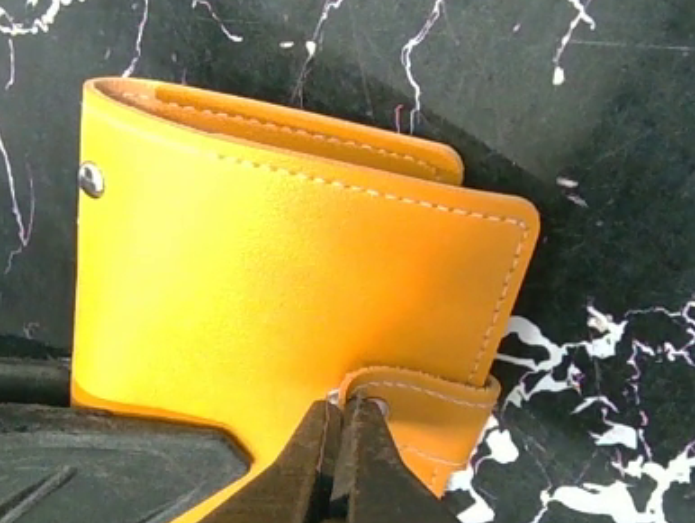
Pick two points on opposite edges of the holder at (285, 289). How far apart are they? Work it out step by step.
Actual size: about 8.0 cm
Edge pixels: (79, 250), (498, 340)
Size in the image = sqrt((498 - 79)^2 + (340 - 250)^2) = 429 px
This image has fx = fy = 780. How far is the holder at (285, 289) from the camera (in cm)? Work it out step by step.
Distance from the camera = focal length * actual size / size in the image = 780 * 8.0 / 429 = 14.5 cm
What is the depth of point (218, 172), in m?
0.129
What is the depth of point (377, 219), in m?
0.133
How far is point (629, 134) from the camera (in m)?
0.125
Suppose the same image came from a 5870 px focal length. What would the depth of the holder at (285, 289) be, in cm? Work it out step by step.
Distance from the camera = focal length * actual size / size in the image = 5870 * 8.0 / 429 = 109.5 cm
